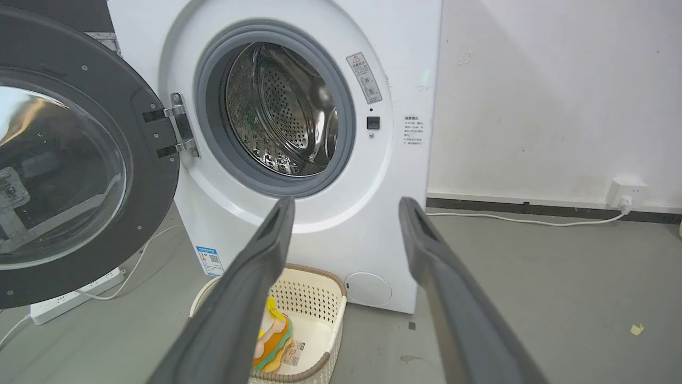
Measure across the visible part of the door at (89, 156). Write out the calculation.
Physical span ≈ 44.1 cm
Edges: (89, 35), (89, 282)
Span in the image = 282 - 35 = 247 px
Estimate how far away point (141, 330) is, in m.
0.664
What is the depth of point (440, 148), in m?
0.955
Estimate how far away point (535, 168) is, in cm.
89.5
